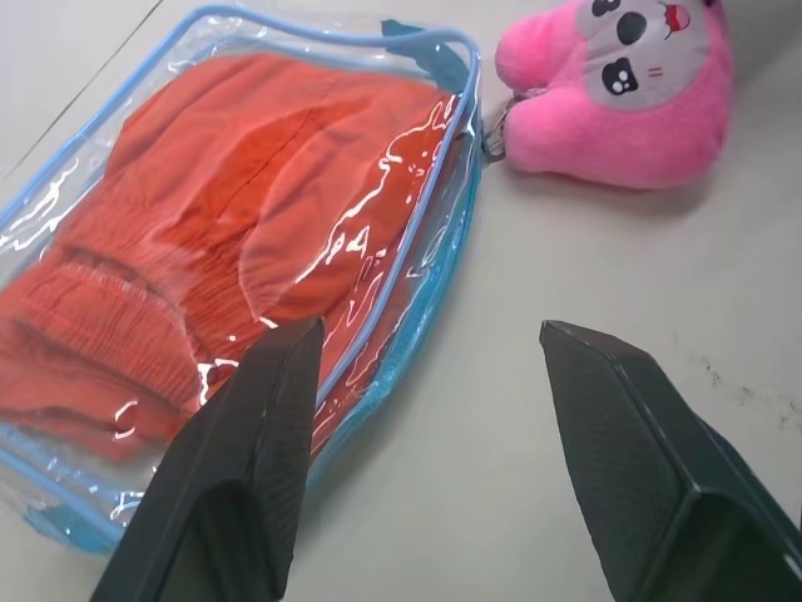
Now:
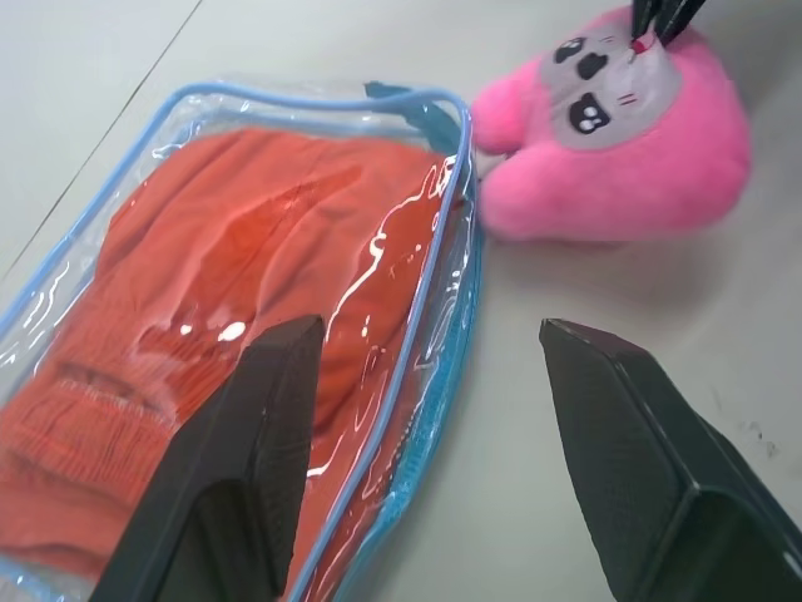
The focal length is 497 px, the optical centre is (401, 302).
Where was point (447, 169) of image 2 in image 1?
[452, 106]
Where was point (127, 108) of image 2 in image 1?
[144, 22]
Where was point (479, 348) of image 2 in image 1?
[465, 269]
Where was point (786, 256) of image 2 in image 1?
[754, 216]
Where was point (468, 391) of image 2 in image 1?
[450, 307]
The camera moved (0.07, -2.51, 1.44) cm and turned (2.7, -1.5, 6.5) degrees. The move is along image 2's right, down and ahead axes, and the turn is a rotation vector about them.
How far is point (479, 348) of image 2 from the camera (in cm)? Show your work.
Same point in image 1: (465, 269)
Lens distortion: small
With the camera's turn undone = (465, 269) rotated by (-2.7, 1.5, -6.5) degrees = (475, 285)
Parallax in y = 285 - 348 = -63 px
Pixels from centre = 285 - 302 = -17 px
Depth = (focal length * move down - pixels from centre * move ahead) / parallax = (497 * (-2.51) - (-17) * 1.44) / (-63) = (-1247.47 - (-24.48)) / (-63) = -1222.99 / (-63) = 19.4 cm
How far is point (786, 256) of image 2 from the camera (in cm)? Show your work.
Same point in image 1: (754, 216)
Lens distortion: small
With the camera's turn undone = (754, 216) rotated by (-2.7, 1.5, -6.5) degrees = (760, 198)
Parallax in y = 198 - 256 = -58 px
Pixels from centre = 198 - 302 = -104 px
Depth = (focal length * move down - pixels from centre * move ahead) / parallax = (497 * (-2.51) - (-104) * 1.44) / (-58) = (-1247.47 - (-149.76)) / (-58) = -1097.71 / (-58) = 18.9 cm
